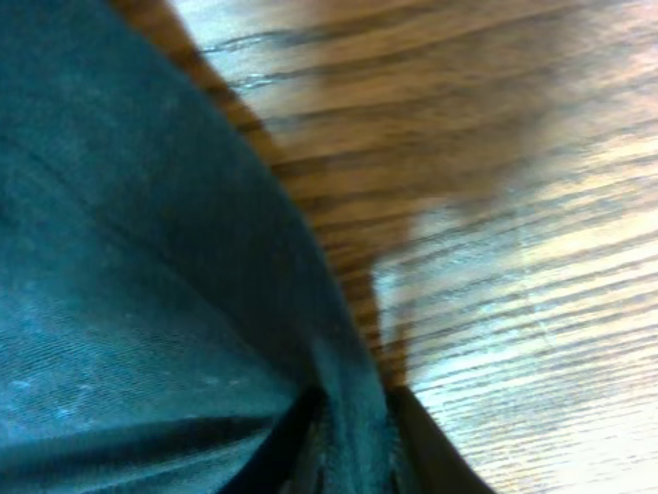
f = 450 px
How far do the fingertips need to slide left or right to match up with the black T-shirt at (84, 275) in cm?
left: 4.4 cm
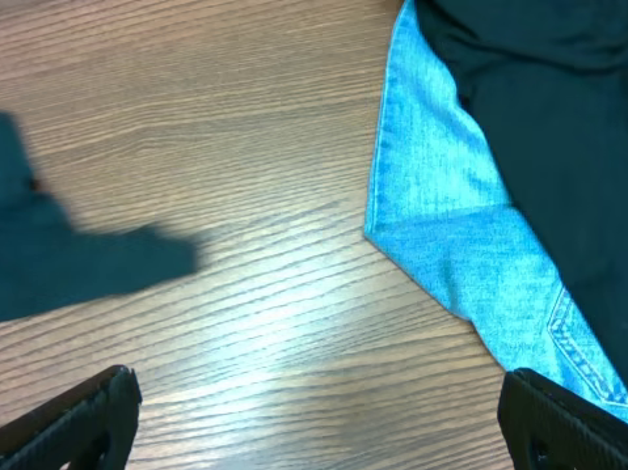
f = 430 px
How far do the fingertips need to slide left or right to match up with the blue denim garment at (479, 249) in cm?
right: 12.1 cm
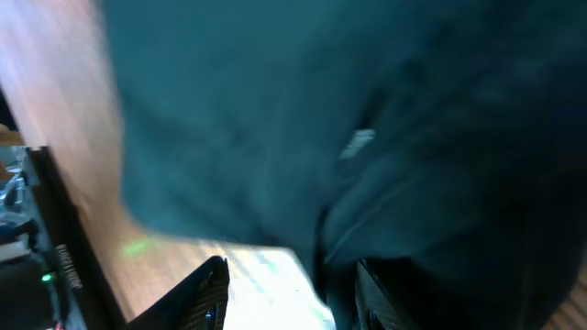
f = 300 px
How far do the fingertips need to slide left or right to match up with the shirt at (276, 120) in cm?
left: 0.6 cm
